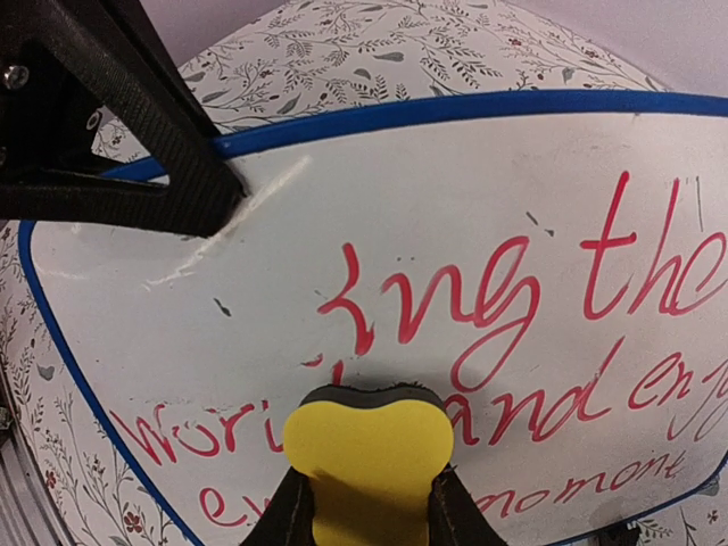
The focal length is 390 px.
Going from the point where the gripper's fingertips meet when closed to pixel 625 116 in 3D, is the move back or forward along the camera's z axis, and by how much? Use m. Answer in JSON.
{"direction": "back", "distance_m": 0.018}

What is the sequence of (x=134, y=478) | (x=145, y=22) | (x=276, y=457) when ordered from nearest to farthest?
(x=145, y=22)
(x=276, y=457)
(x=134, y=478)

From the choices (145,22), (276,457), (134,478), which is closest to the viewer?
(145,22)

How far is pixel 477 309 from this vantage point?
0.095 meters

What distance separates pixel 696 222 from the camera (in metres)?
0.084

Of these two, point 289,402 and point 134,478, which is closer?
point 289,402

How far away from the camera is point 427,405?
0.256 ft

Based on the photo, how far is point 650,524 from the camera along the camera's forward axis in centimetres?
16.2

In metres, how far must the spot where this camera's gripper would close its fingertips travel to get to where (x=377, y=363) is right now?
0.029

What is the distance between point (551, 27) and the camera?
14.47 inches

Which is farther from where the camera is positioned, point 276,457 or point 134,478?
point 134,478

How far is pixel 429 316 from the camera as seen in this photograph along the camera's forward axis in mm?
96

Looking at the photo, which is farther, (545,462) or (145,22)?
(545,462)

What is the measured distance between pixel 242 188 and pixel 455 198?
48mm

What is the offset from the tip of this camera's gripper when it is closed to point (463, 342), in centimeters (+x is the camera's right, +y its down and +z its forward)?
(2.4, -3.4, 0.5)

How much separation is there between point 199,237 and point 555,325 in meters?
0.094

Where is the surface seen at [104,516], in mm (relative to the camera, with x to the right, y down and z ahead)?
(-187, 175, 194)

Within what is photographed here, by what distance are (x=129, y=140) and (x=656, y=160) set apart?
44.3 cm

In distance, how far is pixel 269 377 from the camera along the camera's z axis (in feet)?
0.336

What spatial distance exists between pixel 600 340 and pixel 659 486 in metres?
0.129

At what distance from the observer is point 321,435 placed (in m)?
0.079

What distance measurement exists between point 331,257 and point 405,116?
3.6 cm

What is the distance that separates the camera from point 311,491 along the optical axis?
0.085 m

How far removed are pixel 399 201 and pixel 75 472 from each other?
308 millimetres

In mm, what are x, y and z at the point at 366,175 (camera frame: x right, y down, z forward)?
(0, -21, 83)

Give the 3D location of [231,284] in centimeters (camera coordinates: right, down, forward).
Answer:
(-3.3, 0.3, 9.2)

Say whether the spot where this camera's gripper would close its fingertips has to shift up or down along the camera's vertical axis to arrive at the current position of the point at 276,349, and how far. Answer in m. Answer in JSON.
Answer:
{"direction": "up", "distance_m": 0.032}
